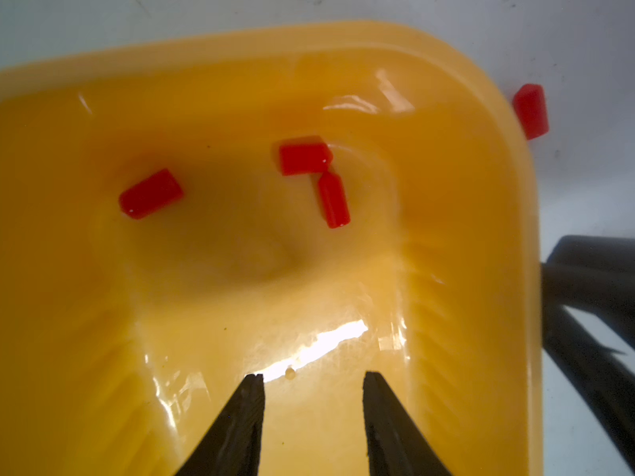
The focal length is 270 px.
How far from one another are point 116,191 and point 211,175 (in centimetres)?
4.0

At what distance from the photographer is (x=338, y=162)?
0.415ft

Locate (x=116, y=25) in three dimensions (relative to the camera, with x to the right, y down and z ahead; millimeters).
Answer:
(-82, -82, 108)

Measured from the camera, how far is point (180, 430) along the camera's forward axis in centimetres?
13.9

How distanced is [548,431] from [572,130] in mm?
177

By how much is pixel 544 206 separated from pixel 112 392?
234mm

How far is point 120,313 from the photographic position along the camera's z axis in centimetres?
12.2

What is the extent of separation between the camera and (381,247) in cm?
13.8

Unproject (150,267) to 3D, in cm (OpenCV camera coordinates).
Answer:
(-7.7, 1.3, 12.3)

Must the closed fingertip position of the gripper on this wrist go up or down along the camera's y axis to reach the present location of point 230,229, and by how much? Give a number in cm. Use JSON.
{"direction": "up", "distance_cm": 5.3}

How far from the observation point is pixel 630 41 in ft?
0.455

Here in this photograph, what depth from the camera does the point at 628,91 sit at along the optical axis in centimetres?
14.3

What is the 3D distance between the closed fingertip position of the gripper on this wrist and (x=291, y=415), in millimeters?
67

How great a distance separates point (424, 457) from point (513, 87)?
6.21 inches

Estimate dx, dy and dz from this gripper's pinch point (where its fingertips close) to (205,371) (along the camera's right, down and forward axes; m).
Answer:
(-0.056, 0.014, 0.040)

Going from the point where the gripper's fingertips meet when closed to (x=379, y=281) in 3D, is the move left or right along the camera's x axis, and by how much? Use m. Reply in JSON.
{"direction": "right", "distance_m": 0.033}

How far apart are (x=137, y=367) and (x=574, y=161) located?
0.812 ft

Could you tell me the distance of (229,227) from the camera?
125 mm

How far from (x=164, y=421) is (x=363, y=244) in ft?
0.433

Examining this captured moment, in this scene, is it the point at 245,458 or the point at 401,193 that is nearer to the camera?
the point at 245,458

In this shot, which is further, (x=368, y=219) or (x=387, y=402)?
(x=368, y=219)

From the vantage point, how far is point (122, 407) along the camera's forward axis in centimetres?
12.4

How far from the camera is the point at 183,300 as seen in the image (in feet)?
0.419

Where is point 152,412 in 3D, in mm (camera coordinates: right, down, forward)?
(-83, 82, 134)

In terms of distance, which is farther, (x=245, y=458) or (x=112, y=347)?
(x=112, y=347)
